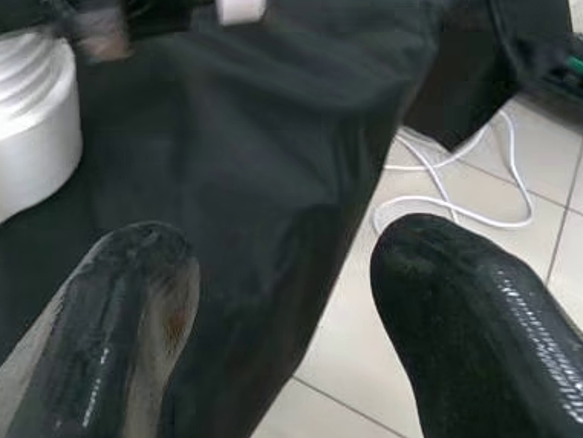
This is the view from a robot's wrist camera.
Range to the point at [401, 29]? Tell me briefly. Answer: The depth of the point at [401, 29] is 25 centimeters.
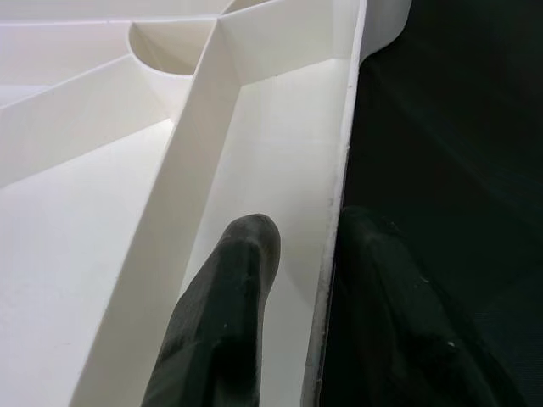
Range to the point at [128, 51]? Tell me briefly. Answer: The depth of the point at [128, 51] is 18 centimeters.
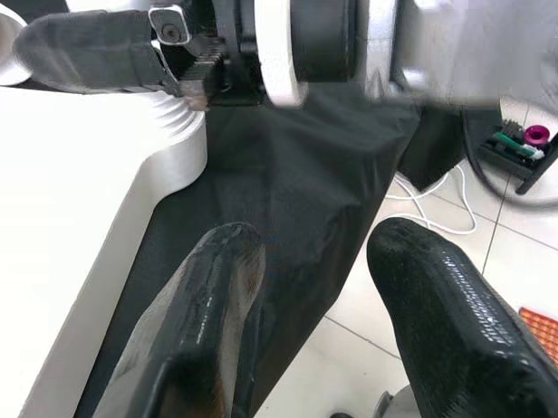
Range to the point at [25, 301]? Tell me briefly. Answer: The depth of the point at [25, 301] is 13 centimeters.
